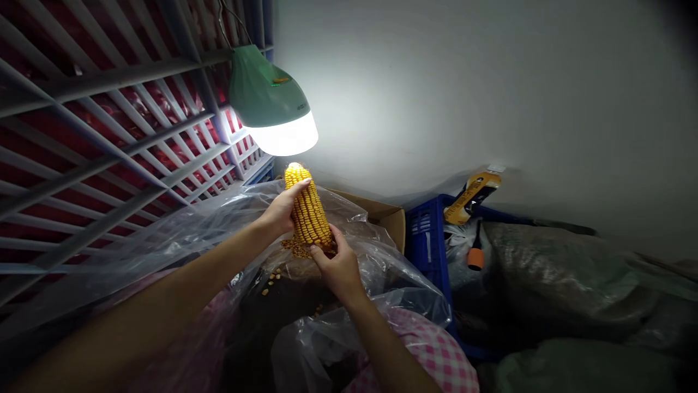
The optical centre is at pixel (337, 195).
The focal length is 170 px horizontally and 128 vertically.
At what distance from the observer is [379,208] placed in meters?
0.60

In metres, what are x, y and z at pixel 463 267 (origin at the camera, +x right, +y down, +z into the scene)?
(0.311, 0.235, 0.423)

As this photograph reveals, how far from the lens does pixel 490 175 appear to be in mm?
418

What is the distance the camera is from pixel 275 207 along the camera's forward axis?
9.68 inches

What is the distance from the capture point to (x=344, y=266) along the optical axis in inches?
9.15

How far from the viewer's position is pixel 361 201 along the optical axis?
1.906ft

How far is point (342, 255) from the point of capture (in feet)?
0.80

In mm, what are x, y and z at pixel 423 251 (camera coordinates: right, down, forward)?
(244, 207, 482)

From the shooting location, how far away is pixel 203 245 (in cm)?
23.4

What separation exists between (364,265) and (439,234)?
0.22 m

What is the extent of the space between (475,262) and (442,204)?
21.1 cm

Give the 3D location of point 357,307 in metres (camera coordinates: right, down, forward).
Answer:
(0.025, 0.181, 0.210)

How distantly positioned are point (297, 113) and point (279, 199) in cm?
15.4

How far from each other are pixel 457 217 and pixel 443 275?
0.668ft

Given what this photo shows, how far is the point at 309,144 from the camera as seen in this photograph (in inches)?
10.77

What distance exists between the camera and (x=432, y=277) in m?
0.40
